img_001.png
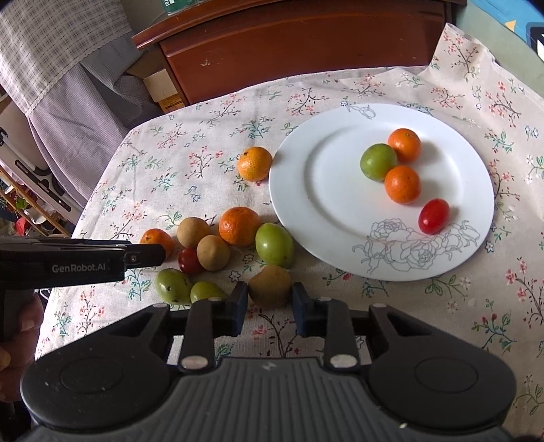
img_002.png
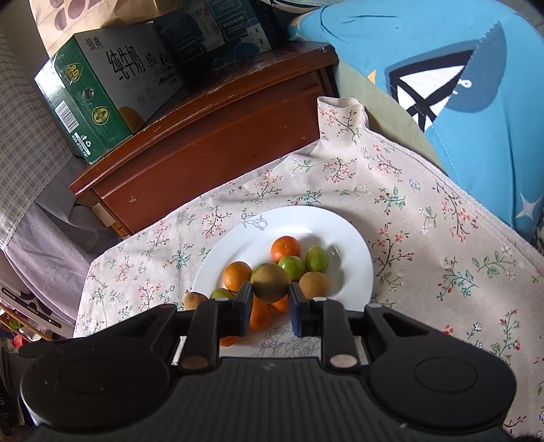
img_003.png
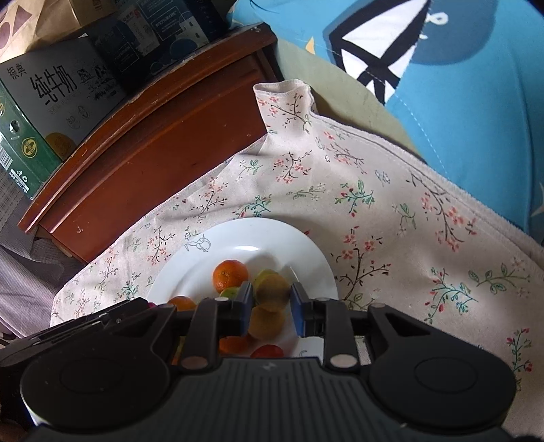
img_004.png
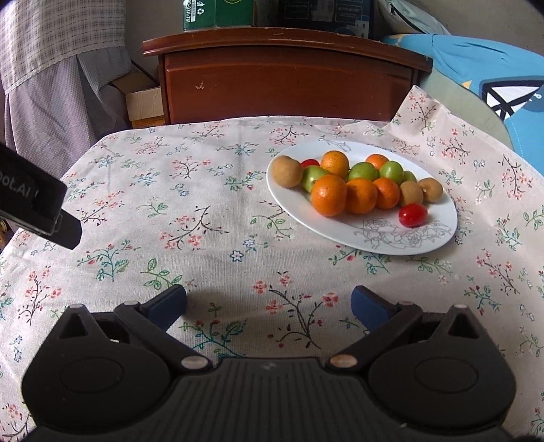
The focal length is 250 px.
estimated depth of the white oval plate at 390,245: 17cm.
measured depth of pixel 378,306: 10cm.
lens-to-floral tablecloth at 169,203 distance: 23cm.
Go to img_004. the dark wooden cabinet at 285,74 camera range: 35cm.
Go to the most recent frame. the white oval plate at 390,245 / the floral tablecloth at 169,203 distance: 20cm.
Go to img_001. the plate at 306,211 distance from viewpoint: 19cm.
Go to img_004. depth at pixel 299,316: 14cm.
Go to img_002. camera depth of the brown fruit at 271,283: 14cm.
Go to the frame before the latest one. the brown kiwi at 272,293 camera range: 18cm.
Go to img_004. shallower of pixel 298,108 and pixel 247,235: Pixel 247,235.
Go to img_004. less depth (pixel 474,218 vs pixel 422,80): Pixel 474,218.
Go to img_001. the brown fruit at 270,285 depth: 14cm.
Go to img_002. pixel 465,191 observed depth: 14cm.
